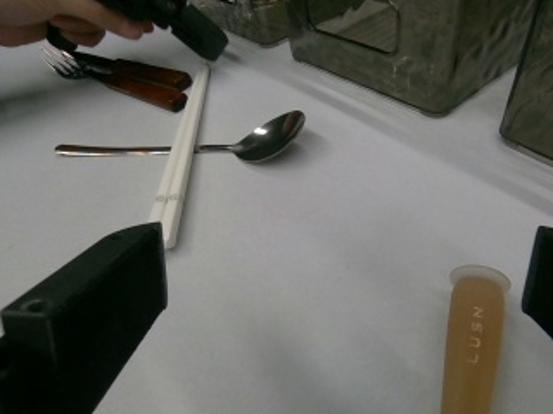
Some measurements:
what depth is the point at (x=444, y=252) at
Give it in millimeters. A rough figure will do.
Answer:
The point at (x=444, y=252) sits about 157 mm away.
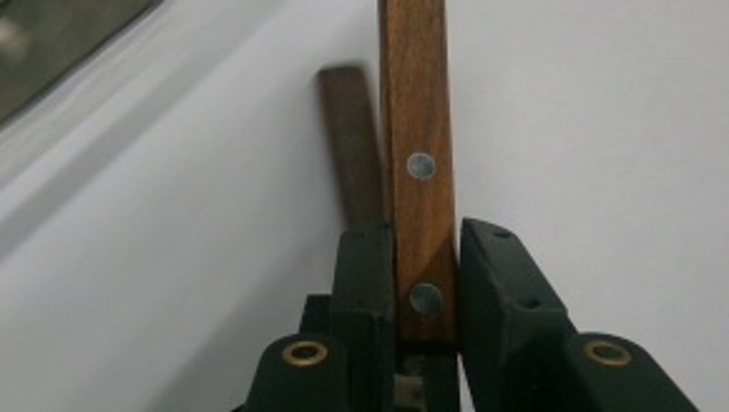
what depth is the point at (x=388, y=48) at
Give it in millimeters. A rough figure will do.
Answer:
The point at (x=388, y=48) sits about 105 mm away.
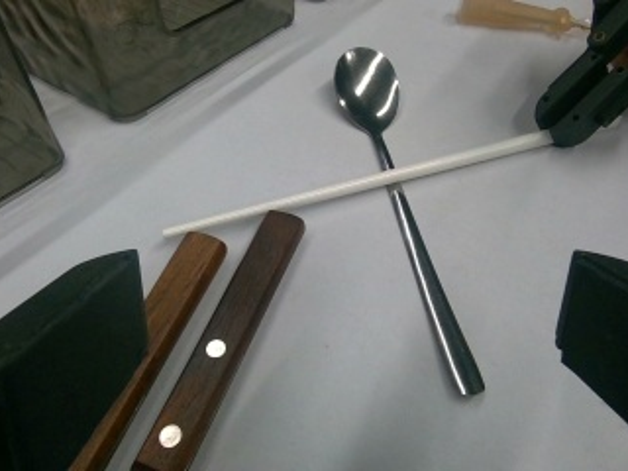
what depth is the point at (x=507, y=26) at
Give it in millimeters. A rough figure will do.
Answer:
The point at (x=507, y=26) sits about 304 mm away.
